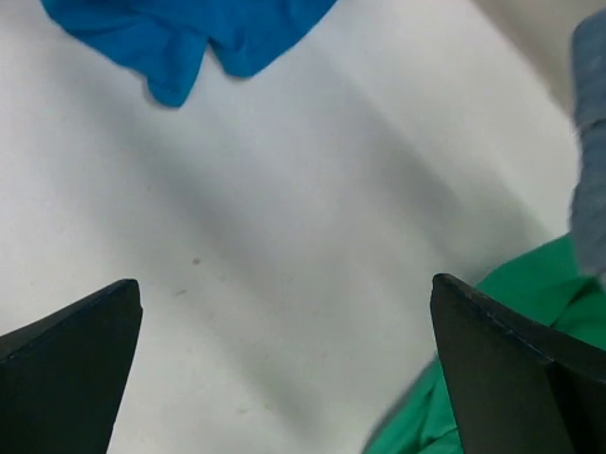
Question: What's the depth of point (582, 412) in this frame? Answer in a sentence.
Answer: The camera is separated from point (582, 412) by 68 mm.

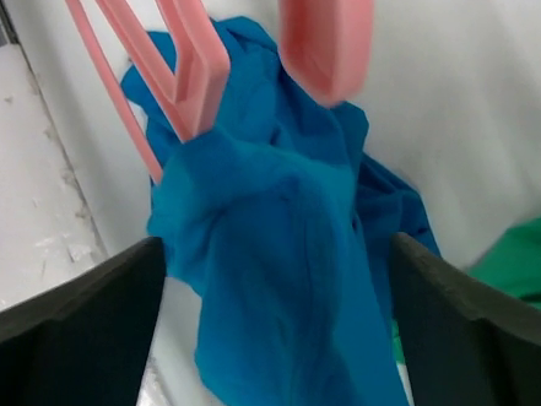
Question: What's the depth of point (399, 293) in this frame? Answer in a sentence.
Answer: The camera is separated from point (399, 293) by 134 mm.

